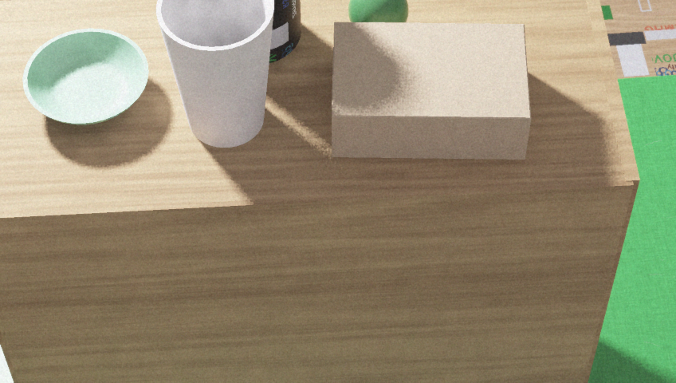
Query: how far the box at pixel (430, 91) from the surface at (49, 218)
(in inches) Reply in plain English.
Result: approx 10.4 inches
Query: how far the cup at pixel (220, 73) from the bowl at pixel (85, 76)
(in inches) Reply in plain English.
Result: approx 5.8 inches
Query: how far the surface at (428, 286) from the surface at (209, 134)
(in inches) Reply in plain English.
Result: approx 7.8 inches
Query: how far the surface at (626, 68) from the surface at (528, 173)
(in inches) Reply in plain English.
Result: approx 71.3 inches
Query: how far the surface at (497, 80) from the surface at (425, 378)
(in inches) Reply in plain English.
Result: approx 11.6 inches
